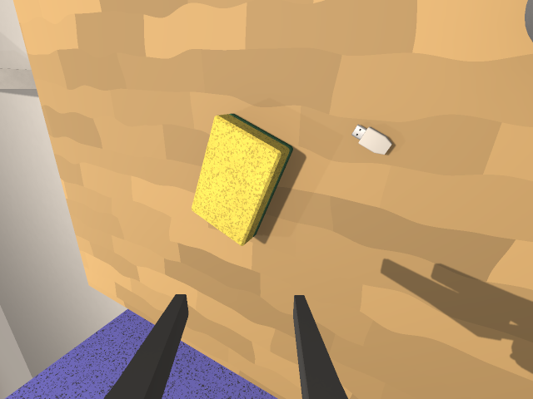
Figure out the three-component gripper-frame offset to the sponge.
-> left 0.4 inches, up 0.8 inches, forward 4.6 inches
Are the jaws nearer the point at <226, 291> or the plug?
1) the point at <226, 291>
2) the plug
-> 2
Measured only along the gripper's pointing direction, how far away from the fingertips is the point at <455, 337>?
1) 2.1 inches
2) 4.6 inches
3) 3.1 inches
4) 6.7 inches
-> 1
What's the horizontal offset of the point at <372, 112> from the tool tip in this view?
1) left 3.2 inches
2) right 3.2 inches
-> 2
L/R offset to the point at <455, 337> from the tips?
1) right 5.9 inches
2) left 5.9 inches
-> 1
After a 5.2 inches push forward along its pointing axis, is the end effector still shy of the point at <372, 112>?
1) No
2) Yes
-> 1
